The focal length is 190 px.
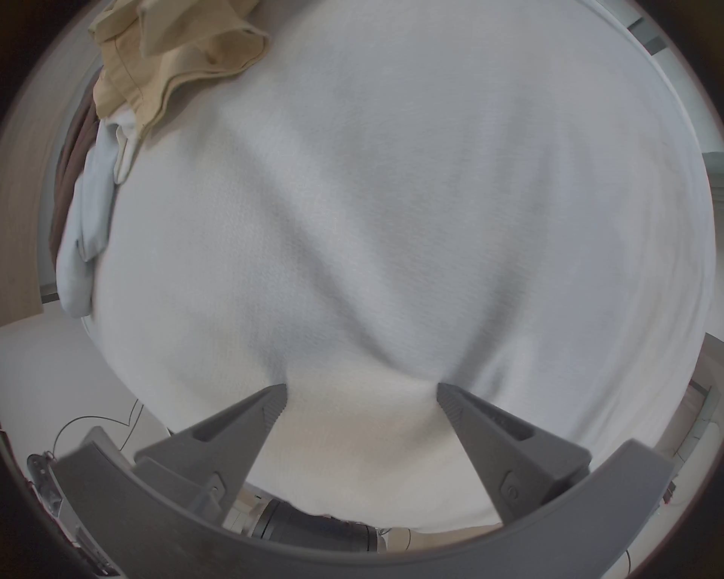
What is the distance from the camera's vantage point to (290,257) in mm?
84

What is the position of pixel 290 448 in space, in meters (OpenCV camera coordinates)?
(-0.045, 0.100, 0.099)

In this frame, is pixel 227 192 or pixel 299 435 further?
pixel 299 435

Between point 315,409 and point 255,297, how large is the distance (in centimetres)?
6.7

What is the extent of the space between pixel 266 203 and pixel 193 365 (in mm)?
105

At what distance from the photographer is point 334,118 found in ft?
0.239

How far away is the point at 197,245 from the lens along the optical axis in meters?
0.080

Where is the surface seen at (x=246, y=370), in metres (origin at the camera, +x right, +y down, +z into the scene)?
(-0.061, 0.042, 0.090)

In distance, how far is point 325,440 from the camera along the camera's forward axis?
9.7 cm

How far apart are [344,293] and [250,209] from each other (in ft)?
0.192

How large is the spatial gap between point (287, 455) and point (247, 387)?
5.9cm

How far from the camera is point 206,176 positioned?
0.242 feet

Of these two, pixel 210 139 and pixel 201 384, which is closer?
pixel 210 139

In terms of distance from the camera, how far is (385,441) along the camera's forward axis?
98 millimetres

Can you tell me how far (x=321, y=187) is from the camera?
0.258 ft

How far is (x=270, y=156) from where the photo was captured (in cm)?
7.5

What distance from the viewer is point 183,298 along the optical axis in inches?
3.32

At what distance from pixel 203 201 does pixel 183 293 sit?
5.1cm

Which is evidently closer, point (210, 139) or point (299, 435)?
point (210, 139)

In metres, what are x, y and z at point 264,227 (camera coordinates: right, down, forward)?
(-0.044, -0.028, 0.081)

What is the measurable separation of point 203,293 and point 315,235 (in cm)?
6.7
